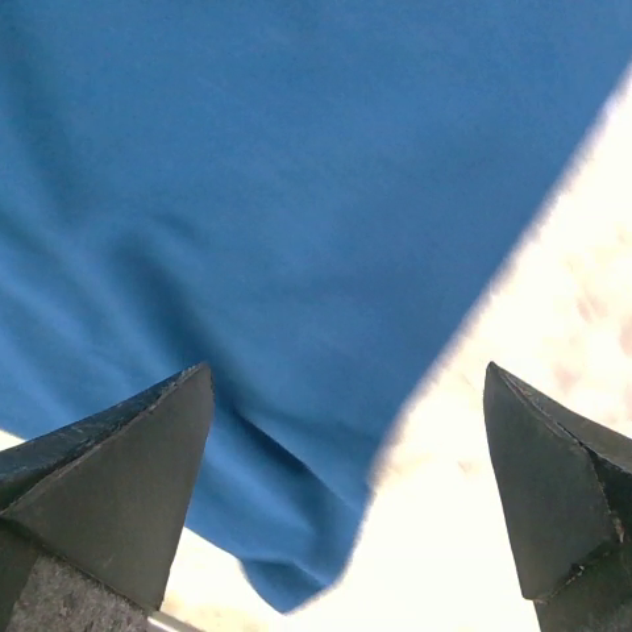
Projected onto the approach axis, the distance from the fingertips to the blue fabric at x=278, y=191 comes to 8.8 centimeters.
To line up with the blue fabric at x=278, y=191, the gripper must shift left.
